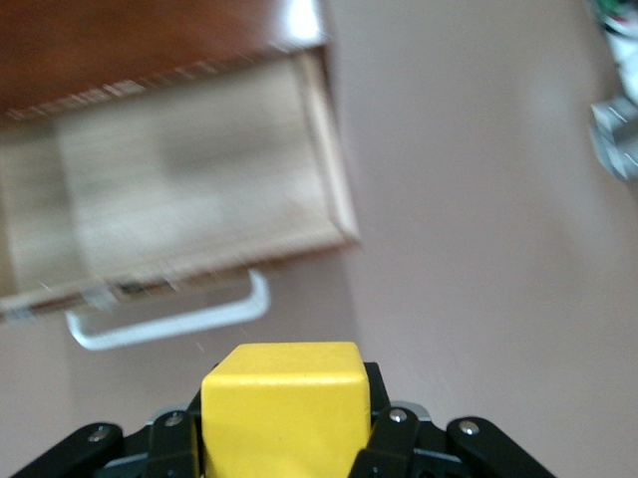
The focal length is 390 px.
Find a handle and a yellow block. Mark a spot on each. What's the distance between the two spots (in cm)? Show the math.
Handle: pixel (246, 309), depth ≈ 31.3 cm
Yellow block: pixel (286, 405), depth ≈ 11.3 cm
Gap in the image plane ≈ 5.1 cm
Depth gap = 31.3 − 11.3 = 20.0 cm
Total distance = √(gap in the image plane² + depth gap²) = √(5.1² + 20.0²) = 20.6 cm
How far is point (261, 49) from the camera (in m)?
0.27
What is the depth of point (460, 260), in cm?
44.7
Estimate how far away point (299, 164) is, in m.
0.35
